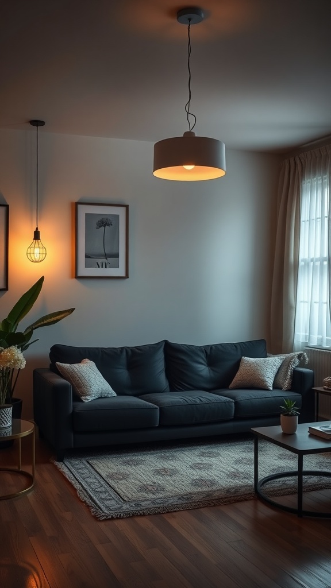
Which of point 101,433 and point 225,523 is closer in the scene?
point 225,523

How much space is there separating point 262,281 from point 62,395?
2821 mm

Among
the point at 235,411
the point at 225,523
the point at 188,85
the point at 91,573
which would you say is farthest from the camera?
the point at 235,411

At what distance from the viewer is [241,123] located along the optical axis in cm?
508

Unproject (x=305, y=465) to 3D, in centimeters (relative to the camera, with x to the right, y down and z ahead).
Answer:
(103, 126, 427)

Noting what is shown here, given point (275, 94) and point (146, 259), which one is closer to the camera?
point (275, 94)

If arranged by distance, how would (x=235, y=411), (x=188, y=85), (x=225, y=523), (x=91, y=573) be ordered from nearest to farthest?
(x=91, y=573) < (x=225, y=523) < (x=188, y=85) < (x=235, y=411)

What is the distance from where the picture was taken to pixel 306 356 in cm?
539

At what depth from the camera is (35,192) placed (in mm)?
5348

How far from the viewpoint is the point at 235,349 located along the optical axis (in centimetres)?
567

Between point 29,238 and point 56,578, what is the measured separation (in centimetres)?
338

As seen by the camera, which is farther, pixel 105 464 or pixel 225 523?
pixel 105 464

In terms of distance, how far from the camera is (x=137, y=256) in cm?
574

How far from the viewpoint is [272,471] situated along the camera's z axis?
4.07 m

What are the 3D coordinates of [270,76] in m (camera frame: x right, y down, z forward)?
(0.71, -1.47, 3.93)

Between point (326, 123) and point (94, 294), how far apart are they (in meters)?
2.63

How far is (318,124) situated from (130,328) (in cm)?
256

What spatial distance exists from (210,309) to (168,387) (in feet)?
3.49

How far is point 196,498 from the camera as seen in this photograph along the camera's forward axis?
11.7ft

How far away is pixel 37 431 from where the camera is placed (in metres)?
5.24

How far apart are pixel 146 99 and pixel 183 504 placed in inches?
114

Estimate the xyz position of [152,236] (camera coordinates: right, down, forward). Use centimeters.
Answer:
(-13, -58, 580)

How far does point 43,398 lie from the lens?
4.69 metres
